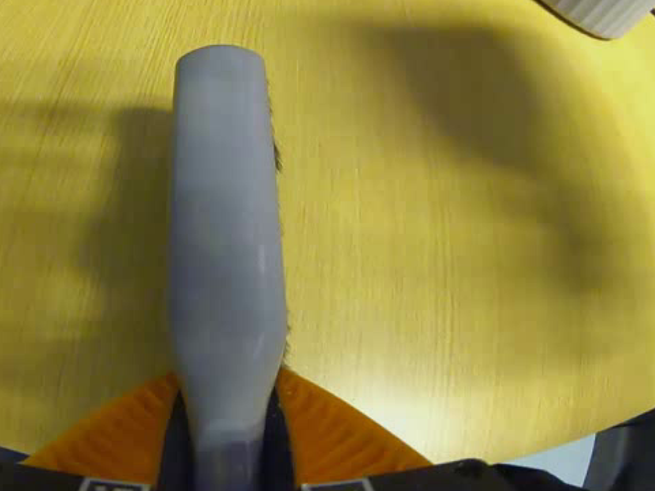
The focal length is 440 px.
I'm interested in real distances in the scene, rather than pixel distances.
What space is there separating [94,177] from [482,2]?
1.139ft

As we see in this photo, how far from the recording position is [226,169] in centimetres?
12.4

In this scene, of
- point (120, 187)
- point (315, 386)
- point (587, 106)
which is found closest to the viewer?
point (315, 386)

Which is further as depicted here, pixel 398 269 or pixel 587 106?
pixel 587 106

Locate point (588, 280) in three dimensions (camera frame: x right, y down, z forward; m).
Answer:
(0.170, 0.033, 0.245)

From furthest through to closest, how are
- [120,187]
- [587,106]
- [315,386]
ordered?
[587,106], [120,187], [315,386]

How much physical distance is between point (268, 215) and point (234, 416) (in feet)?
0.22

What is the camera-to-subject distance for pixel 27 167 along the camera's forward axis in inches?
6.96

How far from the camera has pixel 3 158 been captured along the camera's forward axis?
0.571 feet

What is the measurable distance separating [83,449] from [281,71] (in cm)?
22.9

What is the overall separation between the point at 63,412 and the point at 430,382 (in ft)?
0.55

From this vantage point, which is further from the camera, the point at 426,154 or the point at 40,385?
the point at 426,154

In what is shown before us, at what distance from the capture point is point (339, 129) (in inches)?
9.00

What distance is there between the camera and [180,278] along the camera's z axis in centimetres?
11.6

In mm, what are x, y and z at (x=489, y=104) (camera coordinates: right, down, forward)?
(114, -101, 266)

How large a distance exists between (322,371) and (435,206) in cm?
11.2

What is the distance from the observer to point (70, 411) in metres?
0.15

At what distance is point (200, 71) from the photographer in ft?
0.44

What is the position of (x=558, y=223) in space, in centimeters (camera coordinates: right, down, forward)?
(14.8, -0.9, 25.0)

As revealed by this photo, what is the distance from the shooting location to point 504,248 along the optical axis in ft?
0.77

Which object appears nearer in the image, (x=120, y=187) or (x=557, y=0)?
(x=120, y=187)

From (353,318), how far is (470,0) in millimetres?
308

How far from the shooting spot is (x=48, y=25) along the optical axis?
200mm
